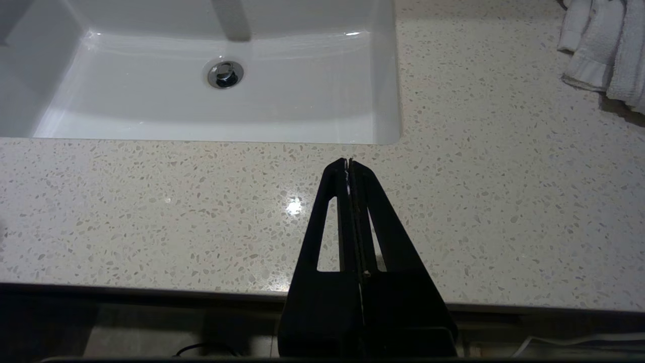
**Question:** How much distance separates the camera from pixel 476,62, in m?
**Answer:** 0.254 m.

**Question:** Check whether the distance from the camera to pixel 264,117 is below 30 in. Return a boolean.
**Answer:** True

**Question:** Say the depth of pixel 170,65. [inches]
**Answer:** 18.5 in.

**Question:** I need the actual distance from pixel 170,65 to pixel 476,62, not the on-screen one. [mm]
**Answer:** 413 mm.

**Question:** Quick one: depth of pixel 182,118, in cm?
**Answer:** 42.0 cm.

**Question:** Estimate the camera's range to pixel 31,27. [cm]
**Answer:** 41.6 cm.

